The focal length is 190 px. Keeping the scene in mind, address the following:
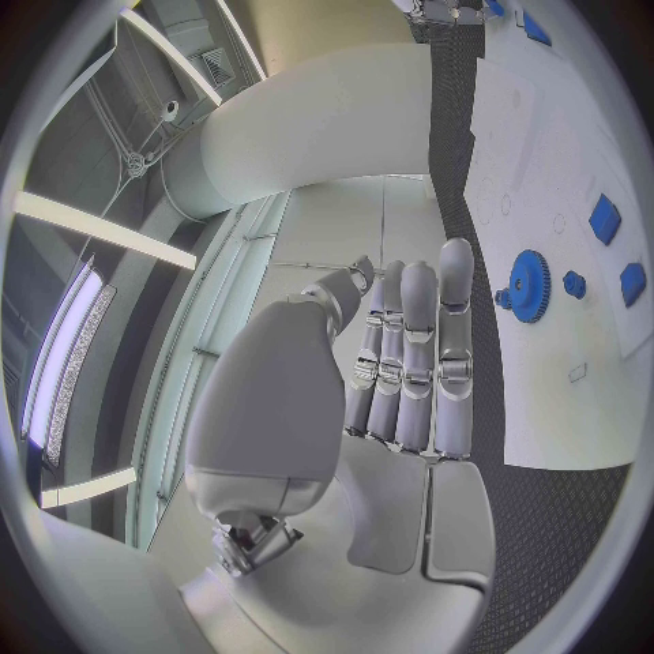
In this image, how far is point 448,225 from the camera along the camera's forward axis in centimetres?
40.2

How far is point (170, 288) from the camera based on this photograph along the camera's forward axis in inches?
54.70

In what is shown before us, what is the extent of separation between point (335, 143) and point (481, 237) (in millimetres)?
1009

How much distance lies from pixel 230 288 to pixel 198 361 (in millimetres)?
679

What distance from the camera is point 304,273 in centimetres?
135.1

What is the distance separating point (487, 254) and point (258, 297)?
1.437 metres

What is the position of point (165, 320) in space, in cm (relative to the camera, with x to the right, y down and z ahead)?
(-146.6, -6.1, 127.7)

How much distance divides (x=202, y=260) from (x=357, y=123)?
1561 mm

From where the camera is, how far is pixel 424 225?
117.7cm

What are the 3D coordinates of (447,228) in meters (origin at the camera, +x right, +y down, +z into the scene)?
(0.315, -0.217, 0.413)

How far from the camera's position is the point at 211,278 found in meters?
1.648

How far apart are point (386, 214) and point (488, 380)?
133.2cm

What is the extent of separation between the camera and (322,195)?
155.3 cm

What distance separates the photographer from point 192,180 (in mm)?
1196

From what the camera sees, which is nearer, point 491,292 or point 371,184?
point 491,292

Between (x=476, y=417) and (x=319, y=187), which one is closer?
(x=476, y=417)

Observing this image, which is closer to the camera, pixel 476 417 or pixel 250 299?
pixel 476 417

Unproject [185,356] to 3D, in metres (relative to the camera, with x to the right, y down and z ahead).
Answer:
(-1.381, 0.207, 1.466)

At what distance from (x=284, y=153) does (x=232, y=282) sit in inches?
46.54

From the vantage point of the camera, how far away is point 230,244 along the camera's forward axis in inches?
70.52

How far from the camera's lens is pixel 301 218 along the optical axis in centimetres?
153.6
